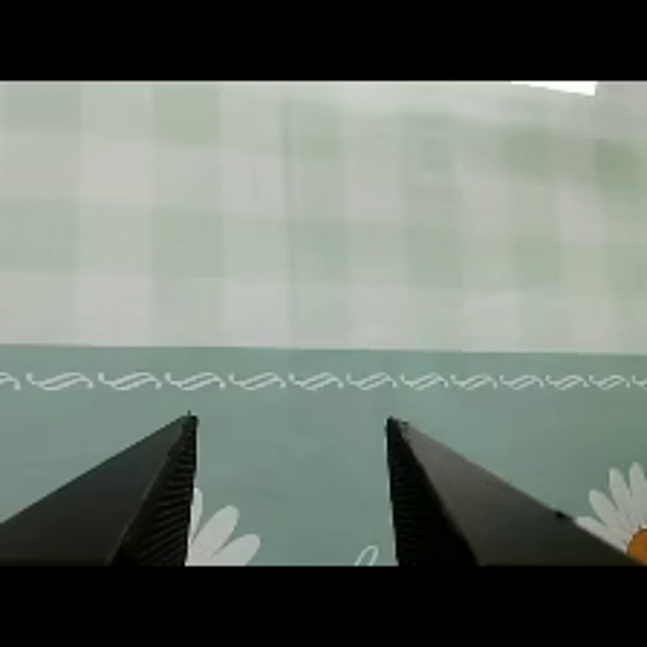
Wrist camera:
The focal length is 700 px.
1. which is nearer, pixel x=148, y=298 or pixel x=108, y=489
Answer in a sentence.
The nearer to the camera, of pixel x=148, y=298 and pixel x=108, y=489, is pixel x=108, y=489.
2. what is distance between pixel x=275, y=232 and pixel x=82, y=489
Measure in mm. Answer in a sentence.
Measured in 3D, the distance from pixel x=275, y=232 to pixel x=82, y=489 is 323 mm.
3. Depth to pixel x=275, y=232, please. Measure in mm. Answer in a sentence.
Relative to the camera, pixel x=275, y=232 sits at a depth of 400 mm.
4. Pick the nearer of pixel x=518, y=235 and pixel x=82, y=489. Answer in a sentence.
Of pixel x=518, y=235 and pixel x=82, y=489, nearest the camera position is pixel x=82, y=489.
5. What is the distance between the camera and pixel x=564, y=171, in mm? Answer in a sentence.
The camera sees pixel x=564, y=171 at a depth of 477 mm.
